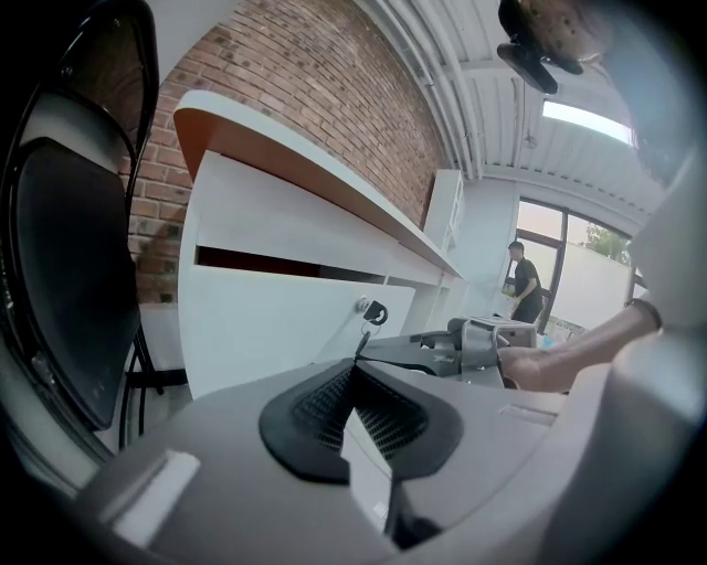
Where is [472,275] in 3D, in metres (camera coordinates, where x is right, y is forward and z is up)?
(1.866, 2.287, 0.079)

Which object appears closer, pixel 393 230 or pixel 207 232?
pixel 207 232

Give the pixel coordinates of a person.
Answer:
(524,281)

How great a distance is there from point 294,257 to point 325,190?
8.0cm

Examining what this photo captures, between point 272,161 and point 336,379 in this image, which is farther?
point 272,161

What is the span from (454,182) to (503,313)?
220.6 centimetres

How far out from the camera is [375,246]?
28.2 centimetres

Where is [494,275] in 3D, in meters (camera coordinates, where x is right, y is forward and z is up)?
(2.170, 2.112, 0.078)

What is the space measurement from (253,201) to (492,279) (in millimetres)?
2993

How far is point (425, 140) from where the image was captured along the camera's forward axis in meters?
1.366

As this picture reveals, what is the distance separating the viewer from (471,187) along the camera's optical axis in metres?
2.307

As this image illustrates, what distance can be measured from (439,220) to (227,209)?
1873 mm

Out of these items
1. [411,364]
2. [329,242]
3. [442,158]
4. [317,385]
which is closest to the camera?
[317,385]

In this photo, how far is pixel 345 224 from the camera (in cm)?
22.0

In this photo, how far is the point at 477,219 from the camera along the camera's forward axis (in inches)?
89.07

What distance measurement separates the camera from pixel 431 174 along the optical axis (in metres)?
1.662

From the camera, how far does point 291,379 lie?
7.6 cm

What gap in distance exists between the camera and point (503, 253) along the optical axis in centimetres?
205.2
